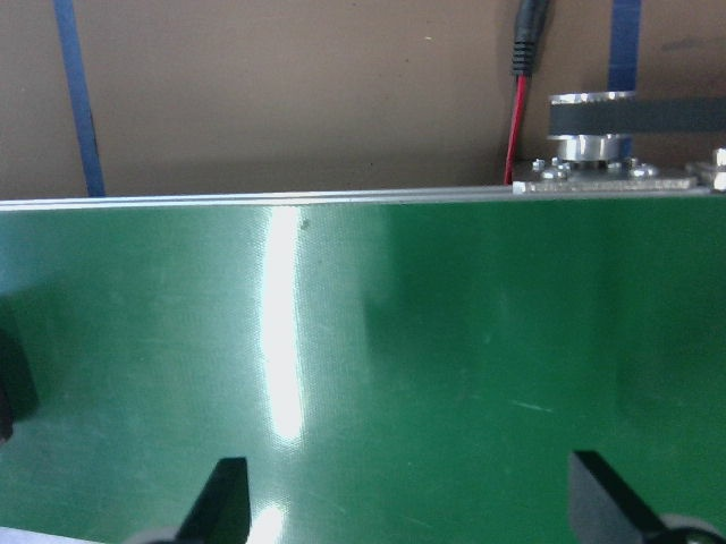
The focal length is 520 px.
Point (2, 57) appears at a camera distance of 257 millimeters.
Comparing point (116, 467) with point (644, 270), the object at greater depth is point (116, 467).
Point (314, 27) lies at roughly 219 millimeters from the camera.
Between point (404, 236) and point (644, 270), the distance is 70 millimeters.
As the crow flies, point (314, 27) to point (116, 467) is 202 millimeters.
The estimated distance from point (2, 57) to point (13, 137) is 39 millimeters.
